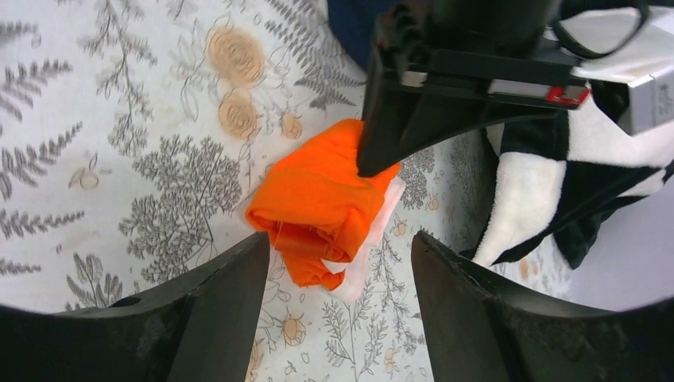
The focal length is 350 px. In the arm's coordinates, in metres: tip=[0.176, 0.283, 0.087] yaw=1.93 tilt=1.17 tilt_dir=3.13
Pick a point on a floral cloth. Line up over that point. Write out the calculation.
Floral cloth: at (164, 93)
Going straight down, the gripper lands at: (249, 241)
Error right in the image ≈ -0.055 m
Error up in the image ≈ 0.081 m
Image right, in the arm's axes = (cos(yaw), sin(yaw)) = (cos(1.93), sin(1.93)) = (-0.352, 0.936)
Image up, in the arm's axes = (-sin(yaw), cos(yaw)) = (-0.936, -0.352)
Move = error right * image right + error up * image up = -0.055 * (-0.352, 0.936) + 0.081 * (-0.936, -0.352) = (-0.056, -0.080) m
Target = tip + move = (0.176, 0.283) + (-0.056, -0.080) = (0.120, 0.203) m
Distance to move = sqrt((-0.056)^2 + (-0.080)^2) = 0.098 m
Lined up before moving (within 0.02 m)? 0.098 >= 0.02, so no
